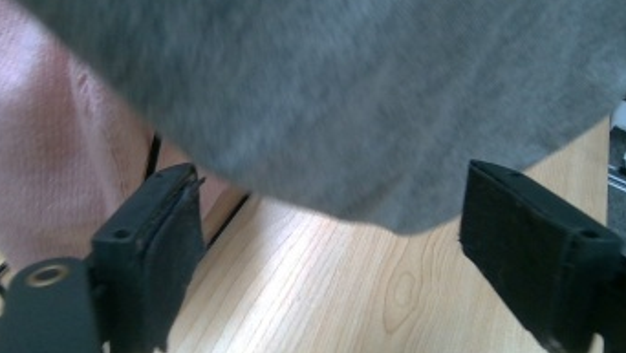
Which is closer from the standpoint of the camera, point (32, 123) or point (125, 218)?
point (125, 218)

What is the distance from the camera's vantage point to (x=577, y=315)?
0.245 feet

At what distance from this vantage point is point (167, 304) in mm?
77

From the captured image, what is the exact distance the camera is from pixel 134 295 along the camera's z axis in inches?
2.62

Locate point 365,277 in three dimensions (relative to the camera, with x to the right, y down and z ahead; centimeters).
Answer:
(3.5, 6.8, 27.5)

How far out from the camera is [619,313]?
0.230ft

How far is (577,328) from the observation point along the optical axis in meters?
0.08

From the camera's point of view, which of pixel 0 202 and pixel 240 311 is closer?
pixel 0 202

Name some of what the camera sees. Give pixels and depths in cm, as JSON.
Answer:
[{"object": "pink cloth", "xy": [11, 145], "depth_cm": 11.7}]

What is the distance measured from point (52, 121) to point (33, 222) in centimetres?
4.3

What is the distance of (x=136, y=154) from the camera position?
13.4 centimetres

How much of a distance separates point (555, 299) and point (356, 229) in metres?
0.22

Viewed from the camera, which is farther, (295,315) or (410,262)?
(410,262)

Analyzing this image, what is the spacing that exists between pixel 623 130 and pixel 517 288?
1.75 meters

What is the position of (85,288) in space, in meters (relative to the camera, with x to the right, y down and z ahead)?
(-0.035, 0.017, 0.059)

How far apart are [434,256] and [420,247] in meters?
0.01

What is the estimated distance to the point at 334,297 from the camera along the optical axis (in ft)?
0.86

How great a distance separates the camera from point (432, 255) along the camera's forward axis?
29.3 cm
